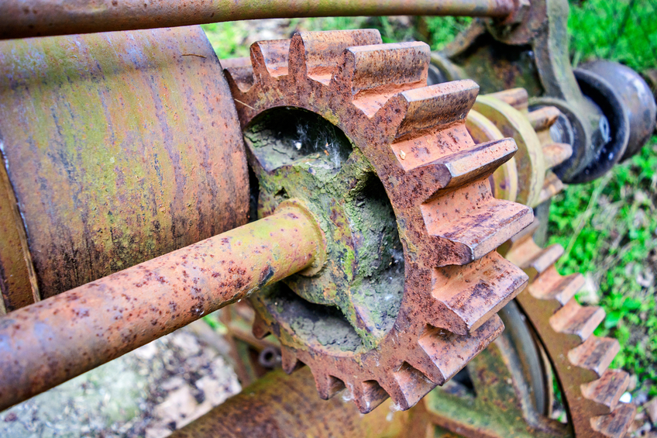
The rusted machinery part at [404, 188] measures 30.0 centimeters across.
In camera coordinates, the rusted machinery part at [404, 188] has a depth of 47.8 centimeters.
